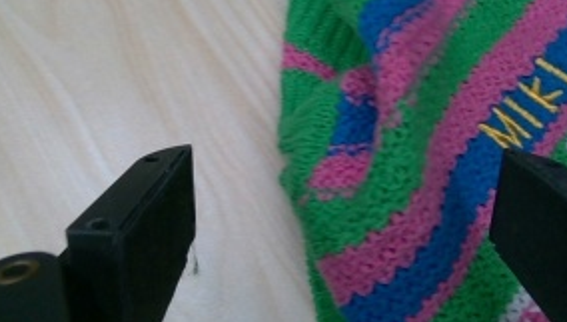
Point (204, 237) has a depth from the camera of 6.4 in.
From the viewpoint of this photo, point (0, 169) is 7.2 in away.
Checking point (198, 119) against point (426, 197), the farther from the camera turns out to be point (198, 119).
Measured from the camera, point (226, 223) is 6.3 in away.
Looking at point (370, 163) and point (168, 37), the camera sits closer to point (370, 163).
